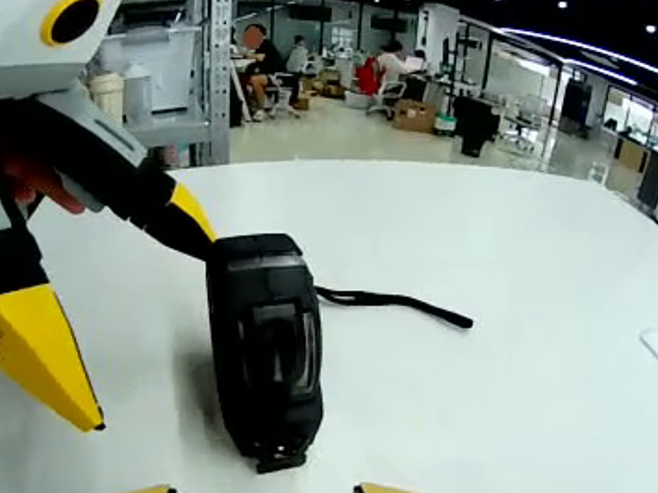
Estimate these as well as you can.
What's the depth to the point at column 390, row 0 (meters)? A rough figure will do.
5.50 m.

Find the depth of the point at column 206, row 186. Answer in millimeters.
451 mm.

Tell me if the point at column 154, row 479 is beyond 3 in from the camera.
Yes.

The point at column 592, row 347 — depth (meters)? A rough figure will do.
0.27 m.

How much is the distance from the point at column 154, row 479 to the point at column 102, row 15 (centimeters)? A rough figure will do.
21 cm.

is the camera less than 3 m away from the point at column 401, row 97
No.

